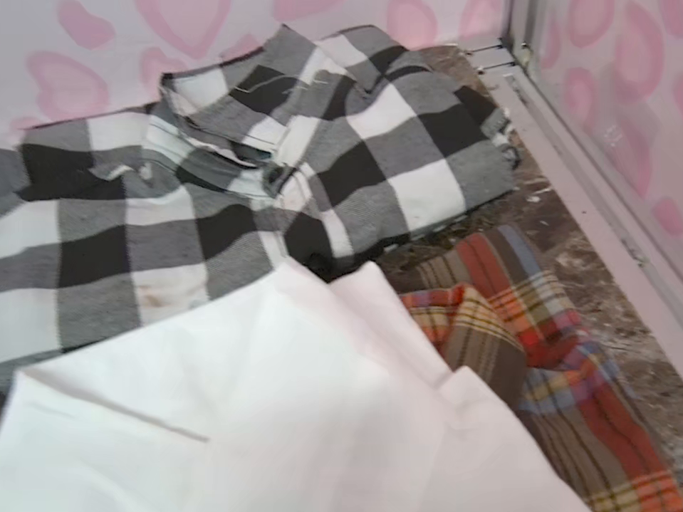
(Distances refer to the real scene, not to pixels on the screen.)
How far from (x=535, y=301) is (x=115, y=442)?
19.7 cm

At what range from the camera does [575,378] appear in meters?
0.205

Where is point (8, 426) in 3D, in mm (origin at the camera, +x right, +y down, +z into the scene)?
(-114, 56, 179)

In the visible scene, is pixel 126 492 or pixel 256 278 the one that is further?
pixel 256 278

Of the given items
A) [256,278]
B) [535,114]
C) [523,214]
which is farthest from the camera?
[535,114]

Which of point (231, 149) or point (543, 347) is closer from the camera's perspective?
point (543, 347)

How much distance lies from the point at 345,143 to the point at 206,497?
219 mm

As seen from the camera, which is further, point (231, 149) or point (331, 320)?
point (231, 149)

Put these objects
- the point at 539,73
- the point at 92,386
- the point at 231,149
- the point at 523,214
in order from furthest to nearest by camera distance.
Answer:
the point at 539,73 > the point at 231,149 > the point at 523,214 > the point at 92,386

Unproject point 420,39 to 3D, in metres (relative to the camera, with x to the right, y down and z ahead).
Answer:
(0.079, -0.190, 0.470)

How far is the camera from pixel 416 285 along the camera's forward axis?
25.5 centimetres

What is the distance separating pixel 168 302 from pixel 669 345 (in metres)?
0.274

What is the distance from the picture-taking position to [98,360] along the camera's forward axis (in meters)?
0.195

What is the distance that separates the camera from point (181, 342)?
199 mm

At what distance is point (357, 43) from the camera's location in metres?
0.405

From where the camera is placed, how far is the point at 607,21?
37.2 cm

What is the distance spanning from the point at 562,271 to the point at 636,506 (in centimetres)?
14.2

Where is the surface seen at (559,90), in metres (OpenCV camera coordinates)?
(0.209, -0.146, 0.446)

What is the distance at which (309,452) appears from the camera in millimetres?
157

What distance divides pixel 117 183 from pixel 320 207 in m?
0.136

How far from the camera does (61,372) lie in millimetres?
192

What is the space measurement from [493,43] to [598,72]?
0.380ft

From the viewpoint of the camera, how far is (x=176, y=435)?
0.593 ft
